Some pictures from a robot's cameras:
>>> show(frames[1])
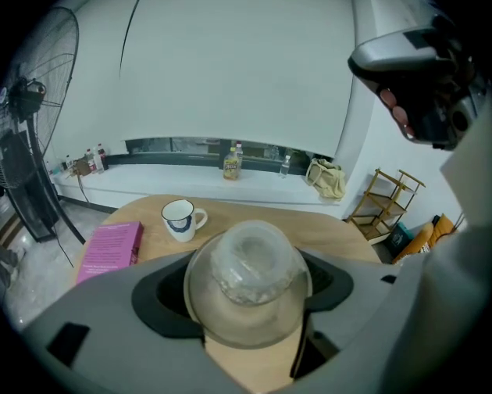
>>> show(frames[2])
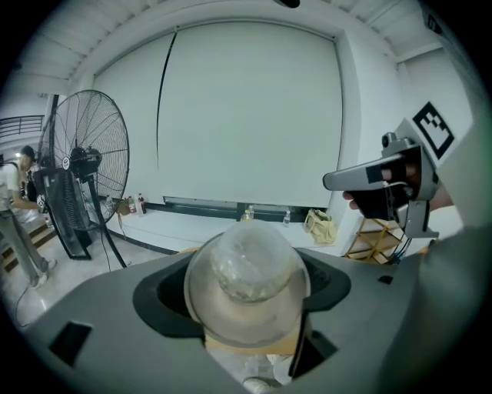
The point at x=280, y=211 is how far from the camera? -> 1.348 m
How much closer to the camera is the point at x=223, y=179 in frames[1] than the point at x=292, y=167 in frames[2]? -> 0.206 m
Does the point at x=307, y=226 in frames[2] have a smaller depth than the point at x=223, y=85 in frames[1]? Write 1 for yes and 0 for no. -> 0
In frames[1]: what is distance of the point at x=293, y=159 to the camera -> 1.083 m
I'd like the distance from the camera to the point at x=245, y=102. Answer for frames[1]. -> 0.600 m
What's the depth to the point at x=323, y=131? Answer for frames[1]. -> 0.734 m
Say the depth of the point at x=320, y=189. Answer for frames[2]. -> 1.033 m
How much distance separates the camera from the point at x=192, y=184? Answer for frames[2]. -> 1.012 m
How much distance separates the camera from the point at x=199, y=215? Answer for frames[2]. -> 1.224 m
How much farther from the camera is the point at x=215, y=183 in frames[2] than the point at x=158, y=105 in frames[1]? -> 0.472 m
